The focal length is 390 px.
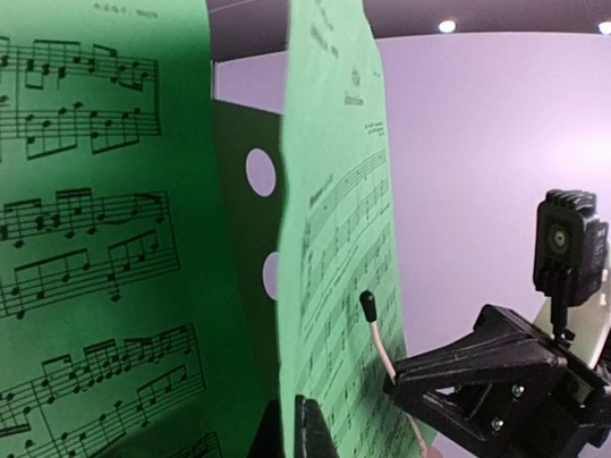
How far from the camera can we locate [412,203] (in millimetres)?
634

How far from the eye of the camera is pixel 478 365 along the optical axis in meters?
0.159

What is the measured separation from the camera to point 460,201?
0.605 m

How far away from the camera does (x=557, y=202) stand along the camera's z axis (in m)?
0.159

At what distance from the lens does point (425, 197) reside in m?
0.625

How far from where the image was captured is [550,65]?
0.527 meters

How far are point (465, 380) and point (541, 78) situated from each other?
593 mm

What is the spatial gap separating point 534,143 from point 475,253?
210 millimetres

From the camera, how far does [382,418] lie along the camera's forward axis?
169mm

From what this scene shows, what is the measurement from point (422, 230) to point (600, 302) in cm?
48.1

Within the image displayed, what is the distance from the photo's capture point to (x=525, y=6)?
2.070m

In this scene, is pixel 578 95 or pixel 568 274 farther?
pixel 578 95

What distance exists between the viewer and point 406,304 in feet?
2.130

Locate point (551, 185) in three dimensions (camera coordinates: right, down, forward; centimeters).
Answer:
(40.6, -6.9, 54.7)

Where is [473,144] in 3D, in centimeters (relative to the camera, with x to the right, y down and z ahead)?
(27.9, -13.8, 59.0)

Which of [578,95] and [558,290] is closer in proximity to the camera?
[558,290]

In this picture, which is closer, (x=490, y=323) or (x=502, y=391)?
(x=502, y=391)

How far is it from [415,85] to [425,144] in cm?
10.5

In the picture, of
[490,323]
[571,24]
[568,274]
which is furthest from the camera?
[571,24]

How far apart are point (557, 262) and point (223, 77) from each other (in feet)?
2.298

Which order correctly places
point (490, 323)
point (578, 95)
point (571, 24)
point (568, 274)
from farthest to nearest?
point (571, 24), point (578, 95), point (490, 323), point (568, 274)

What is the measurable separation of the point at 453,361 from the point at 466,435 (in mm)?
42

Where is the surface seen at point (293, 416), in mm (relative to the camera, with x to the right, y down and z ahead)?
(-3, 42, 80)
